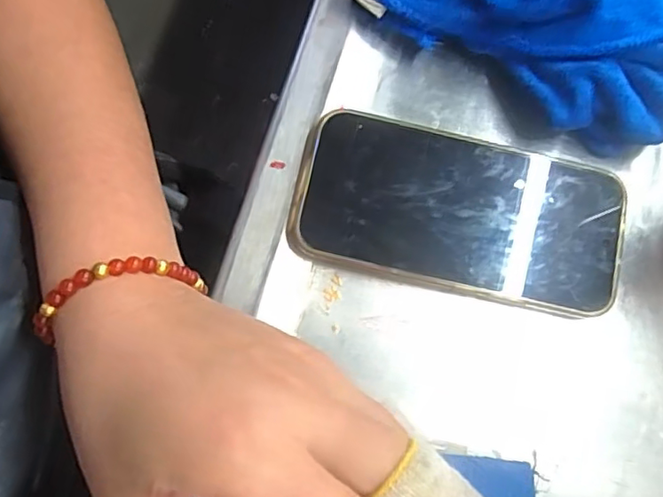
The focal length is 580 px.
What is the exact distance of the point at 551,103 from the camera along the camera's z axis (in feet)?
0.920

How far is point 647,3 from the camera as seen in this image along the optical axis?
0.890 feet

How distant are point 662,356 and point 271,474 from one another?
0.222 m

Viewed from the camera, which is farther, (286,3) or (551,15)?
(286,3)

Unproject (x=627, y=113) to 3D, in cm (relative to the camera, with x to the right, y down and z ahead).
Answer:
(14.2, -6.5, 27.7)

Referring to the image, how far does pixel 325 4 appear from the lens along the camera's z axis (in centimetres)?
31.2

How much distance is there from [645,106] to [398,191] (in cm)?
12.4

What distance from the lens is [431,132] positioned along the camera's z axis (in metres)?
0.293

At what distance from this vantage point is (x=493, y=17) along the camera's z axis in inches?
11.27

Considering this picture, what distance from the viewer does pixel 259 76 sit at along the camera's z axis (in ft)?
3.496

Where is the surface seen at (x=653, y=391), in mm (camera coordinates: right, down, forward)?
(158, 70, 284)

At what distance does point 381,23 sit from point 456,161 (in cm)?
8.7

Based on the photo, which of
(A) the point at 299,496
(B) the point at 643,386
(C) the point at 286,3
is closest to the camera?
(A) the point at 299,496

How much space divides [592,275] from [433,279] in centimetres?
7.8

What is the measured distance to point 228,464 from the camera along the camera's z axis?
6.25 inches

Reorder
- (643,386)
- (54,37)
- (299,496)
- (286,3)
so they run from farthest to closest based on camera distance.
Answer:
1. (286,3)
2. (643,386)
3. (54,37)
4. (299,496)

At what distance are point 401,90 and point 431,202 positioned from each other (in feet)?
0.231

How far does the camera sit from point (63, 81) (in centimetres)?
24.9

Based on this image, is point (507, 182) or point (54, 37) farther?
point (507, 182)

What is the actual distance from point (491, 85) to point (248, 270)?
16.5 centimetres

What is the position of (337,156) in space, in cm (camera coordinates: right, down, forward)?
(0.3, -4.6, 28.9)

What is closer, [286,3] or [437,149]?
[437,149]

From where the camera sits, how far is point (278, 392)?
0.174 metres
